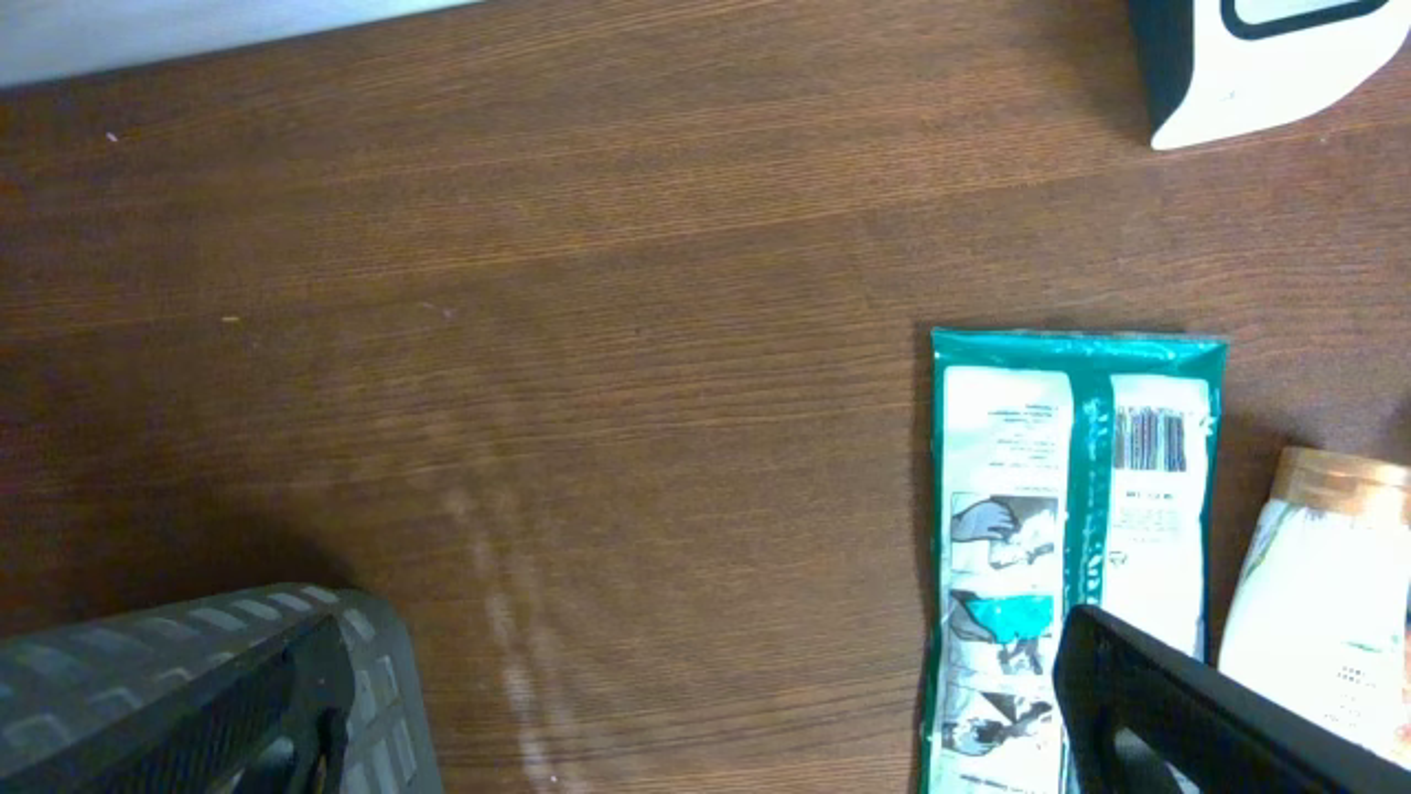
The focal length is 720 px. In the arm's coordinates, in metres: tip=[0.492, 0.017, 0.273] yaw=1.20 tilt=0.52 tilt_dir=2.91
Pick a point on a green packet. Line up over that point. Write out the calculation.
Green packet: pixel (1074, 426)
Where the gripper would land: (746, 497)
Gap right in the picture ≈ 0.158 m
Gap up in the picture ≈ 0.037 m
Picture right, in the arm's axes = (cos(yaw), sin(yaw)) = (cos(1.20), sin(1.20)) = (0.362, 0.932)
Picture up, in the arm's axes = (-sin(yaw), cos(yaw)) = (-0.932, 0.362)
Move = gap right × picture right + gap up × picture up = 0.158 × (0.362, 0.932) + 0.037 × (-0.932, 0.362) = (0.023, 0.161) m
Target = tip + move = (0.492, 0.017) + (0.023, 0.161) = (0.515, 0.178) m
Length of the move = √(0.023² + 0.161²) = 0.163 m
Lined up before moving (within 0.02 m)? 0.163 ≥ 0.02, so no
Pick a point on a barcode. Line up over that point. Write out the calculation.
Barcode: pixel (1149, 444)
Where the gripper would land: (746, 497)
Gap right in the picture ≈ 0.195 m
Gap up in the picture ≈ 0.029 m
Picture right, in the arm's axes = (cos(yaw), sin(yaw)) = (cos(1.20), sin(1.20)) = (0.362, 0.932)
Picture up, in the arm's axes = (-sin(yaw), cos(yaw)) = (-0.932, 0.362)
Move = gap right × picture right + gap up × picture up = 0.195 × (0.362, 0.932) + 0.029 × (-0.932, 0.362) = (0.044, 0.192) m
Target = tip + move = (0.492, 0.017) + (0.044, 0.192) = (0.536, 0.209) m
Length of the move = √(0.044² + 0.192²) = 0.197 m
Lined up before moving (within 0.02 m)? 0.197 ≥ 0.02, so no
